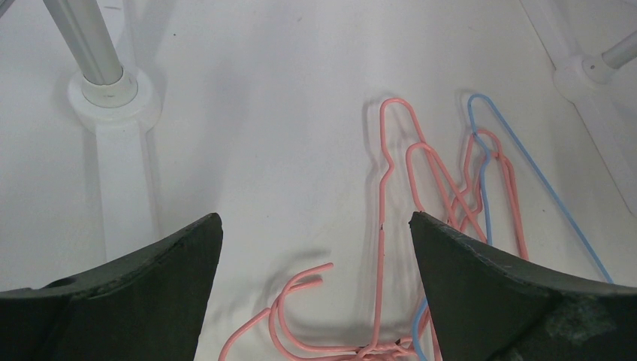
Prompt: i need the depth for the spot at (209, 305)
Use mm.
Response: 224 millimetres or so.

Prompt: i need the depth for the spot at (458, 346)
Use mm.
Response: 100 millimetres or so.

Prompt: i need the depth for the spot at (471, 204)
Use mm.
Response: 305 millimetres or so.

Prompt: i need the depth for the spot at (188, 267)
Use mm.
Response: 110 millimetres or so.

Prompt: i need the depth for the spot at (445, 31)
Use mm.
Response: 394 millimetres or so.

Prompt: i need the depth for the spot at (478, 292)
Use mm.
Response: 87 millimetres or so.

